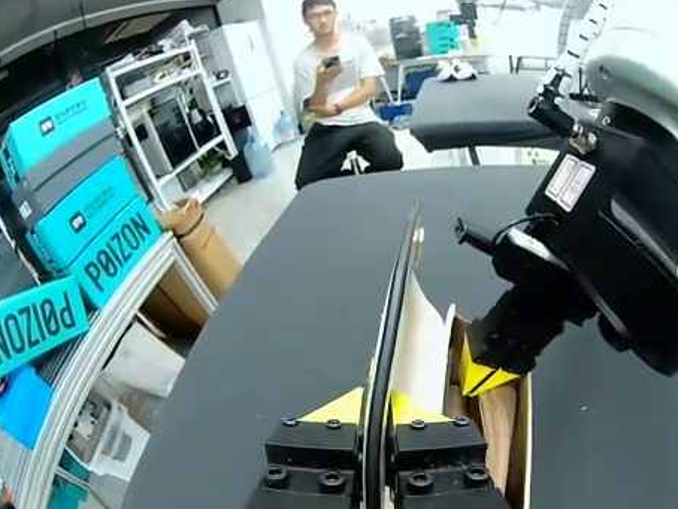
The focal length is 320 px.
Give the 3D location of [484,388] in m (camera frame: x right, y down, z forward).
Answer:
(0.095, 0.089, 0.180)

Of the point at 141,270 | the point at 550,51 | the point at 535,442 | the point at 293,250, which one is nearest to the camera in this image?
the point at 535,442

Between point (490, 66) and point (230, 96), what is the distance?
357.7 centimetres

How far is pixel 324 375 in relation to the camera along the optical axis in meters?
0.349

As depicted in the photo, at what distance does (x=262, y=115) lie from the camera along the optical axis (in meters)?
3.975

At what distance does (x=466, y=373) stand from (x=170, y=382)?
1365mm

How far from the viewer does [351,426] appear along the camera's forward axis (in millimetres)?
85

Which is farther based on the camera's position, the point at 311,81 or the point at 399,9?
the point at 399,9

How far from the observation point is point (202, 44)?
10.624 feet

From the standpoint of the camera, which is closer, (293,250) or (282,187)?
(293,250)

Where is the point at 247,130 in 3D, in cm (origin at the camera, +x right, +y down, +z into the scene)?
(-116.6, -154.3, 362.2)

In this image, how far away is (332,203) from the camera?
68.3 cm

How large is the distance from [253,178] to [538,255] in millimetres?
3830

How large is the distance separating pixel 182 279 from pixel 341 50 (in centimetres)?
137.5

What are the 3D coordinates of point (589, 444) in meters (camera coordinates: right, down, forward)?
(0.227, 0.174, 0.183)

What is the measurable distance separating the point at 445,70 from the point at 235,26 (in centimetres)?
340.1

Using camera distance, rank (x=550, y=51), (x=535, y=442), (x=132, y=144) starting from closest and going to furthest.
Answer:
(x=535, y=442) → (x=132, y=144) → (x=550, y=51)

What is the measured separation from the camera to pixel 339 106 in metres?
1.546

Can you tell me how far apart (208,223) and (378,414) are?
1083 mm

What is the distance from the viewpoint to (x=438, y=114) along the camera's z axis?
1.058m

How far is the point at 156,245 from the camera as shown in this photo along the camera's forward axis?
0.889 metres

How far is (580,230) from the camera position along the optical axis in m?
0.098

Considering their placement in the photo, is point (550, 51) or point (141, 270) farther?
point (550, 51)
